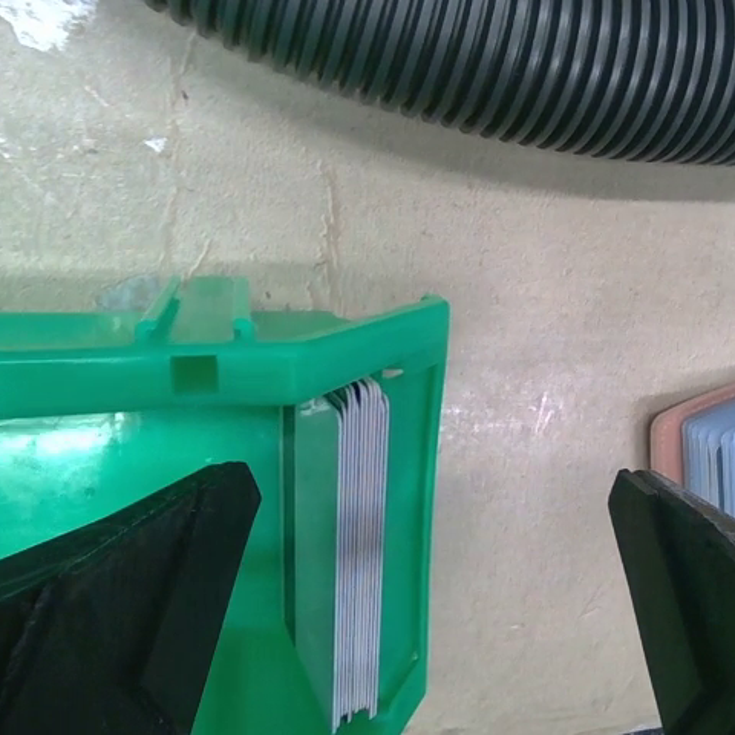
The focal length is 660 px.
<question>Would the test x > width / 2 evaluate to true for the green bin near (x=37, y=383)?</question>
<answer>no</answer>
<question>Were the photo reflected across its vertical midline, where would the green bin near (x=37, y=383) end up, left or right?</question>
<answer>right</answer>
